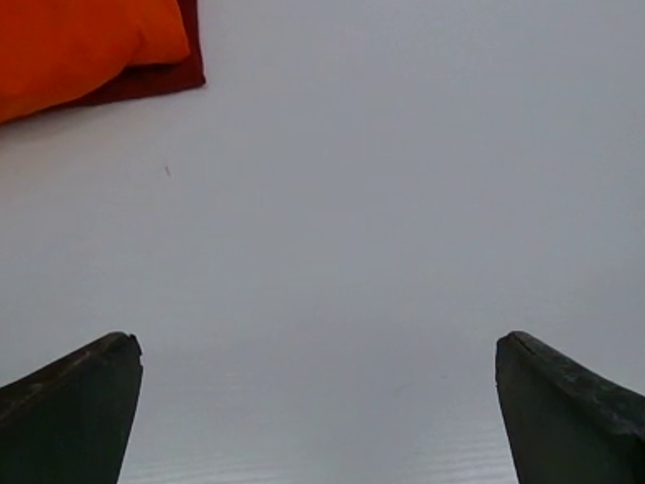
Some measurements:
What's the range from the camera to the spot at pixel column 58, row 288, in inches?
14.7 inches
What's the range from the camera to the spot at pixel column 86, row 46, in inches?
15.7 inches
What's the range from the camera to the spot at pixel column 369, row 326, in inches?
14.8 inches
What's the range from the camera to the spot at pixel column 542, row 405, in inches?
4.6 inches
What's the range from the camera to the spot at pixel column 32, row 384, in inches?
4.3 inches
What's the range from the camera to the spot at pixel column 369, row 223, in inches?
16.1 inches
